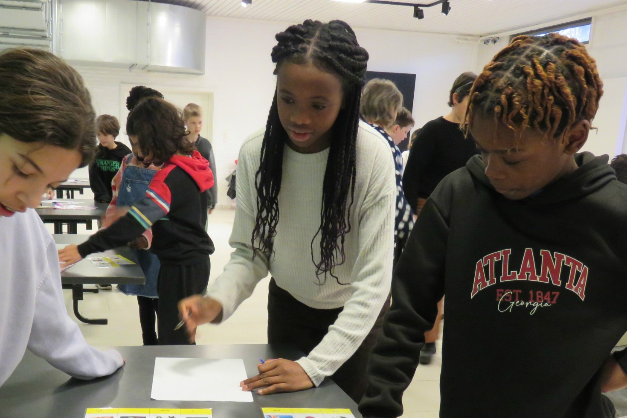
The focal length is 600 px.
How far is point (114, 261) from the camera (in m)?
2.582
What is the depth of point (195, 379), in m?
1.271
